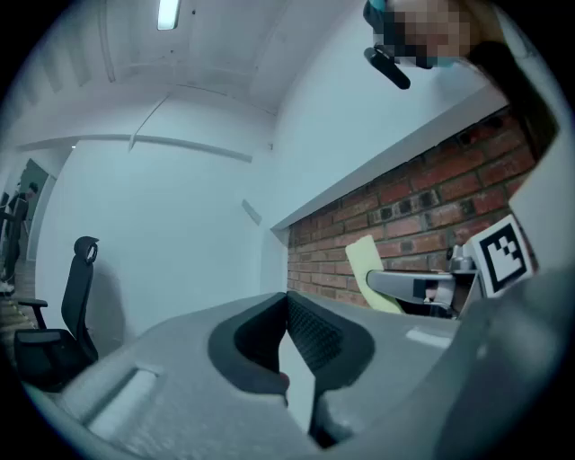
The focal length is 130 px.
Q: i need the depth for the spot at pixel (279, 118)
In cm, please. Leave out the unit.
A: 147.6
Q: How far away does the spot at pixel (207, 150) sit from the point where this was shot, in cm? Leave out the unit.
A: 107.1
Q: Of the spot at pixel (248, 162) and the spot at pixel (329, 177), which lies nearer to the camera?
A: spot at pixel (329, 177)
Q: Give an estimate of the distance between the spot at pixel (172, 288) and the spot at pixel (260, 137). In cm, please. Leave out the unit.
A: 164.1
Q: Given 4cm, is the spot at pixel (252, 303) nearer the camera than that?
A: No.
